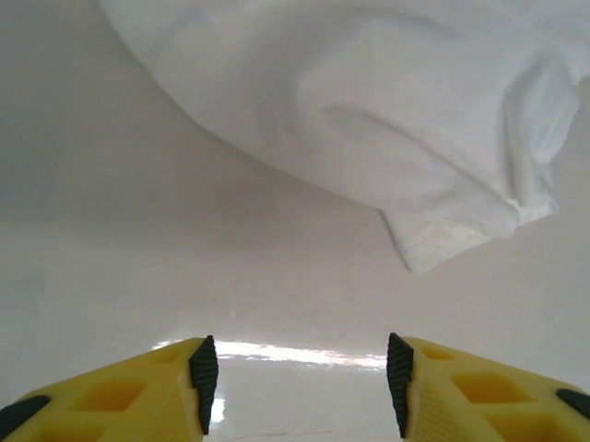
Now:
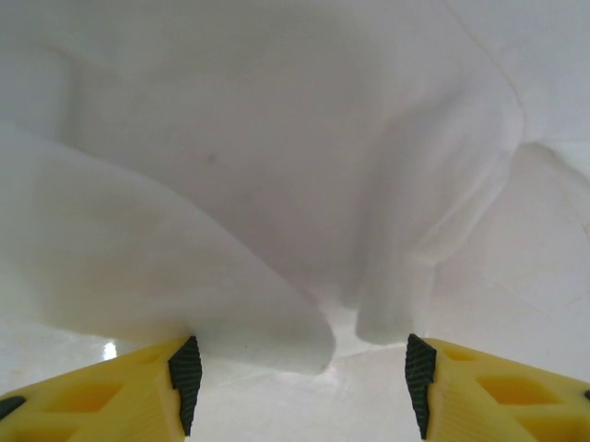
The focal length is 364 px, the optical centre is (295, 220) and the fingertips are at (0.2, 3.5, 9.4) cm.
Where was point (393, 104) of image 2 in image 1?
[505, 75]
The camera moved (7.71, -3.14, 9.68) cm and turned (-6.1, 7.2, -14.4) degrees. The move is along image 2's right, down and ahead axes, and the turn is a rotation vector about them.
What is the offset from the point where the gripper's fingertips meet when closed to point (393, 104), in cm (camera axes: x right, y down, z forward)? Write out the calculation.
Same point in image 1: (505, 75)
Lens distortion: small
Corrected for the turn = (505, 75) rotated by (6.1, -7.2, 14.4) degrees = (488, 91)
Parallax in x = 488 - 393 = 95 px
Pixels from centre = 488 - 295 = 193 px
Depth = (focal length * move right - pixels from centre * move ahead) / parallax = (364 * 7.71 - 193 * 9.68) / 95 = (2806.44 - 1868.24) / 95 = 938.2 / 95 = 9.9 cm
Right of the camera = (x - centre x) * depth / focal length = (393 - 295) * 9.9 / 364 = 2.7 cm
Down from the camera = (y - centre y) * depth / focal length = (104 - 220) * 9.9 / 364 = -3.2 cm
Offset = (right, down, depth) - fingertips = (2.7, -3.2, 9.9) - (0.2, 3.5, 9.4) = (2.5, -6.7, 0.5) cm
Between the fingers? no
